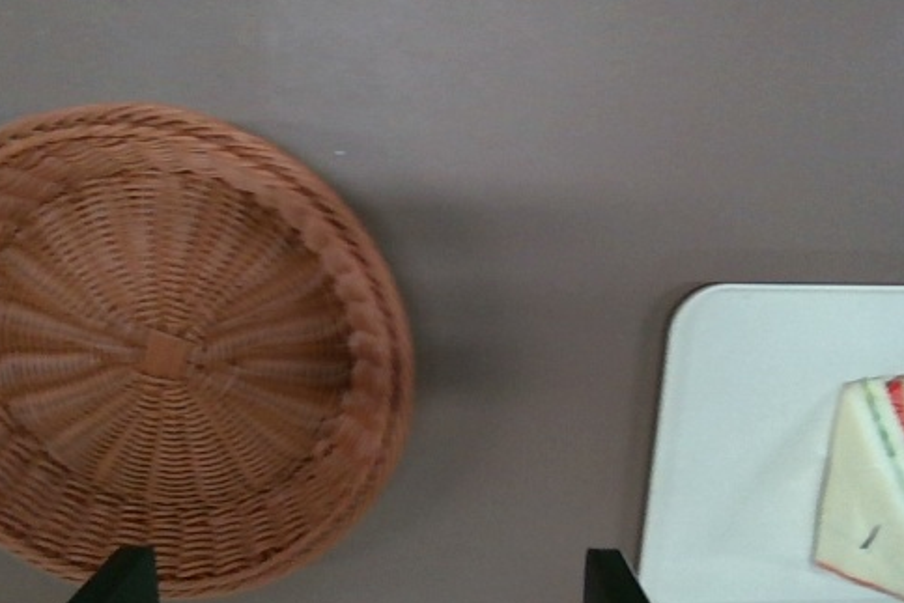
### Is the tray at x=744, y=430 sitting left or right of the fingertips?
right

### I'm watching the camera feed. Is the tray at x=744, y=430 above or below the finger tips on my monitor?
above

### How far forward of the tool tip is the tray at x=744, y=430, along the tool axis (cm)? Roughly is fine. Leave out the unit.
32

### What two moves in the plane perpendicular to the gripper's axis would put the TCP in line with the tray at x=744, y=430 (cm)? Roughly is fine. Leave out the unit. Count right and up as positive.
23, -7

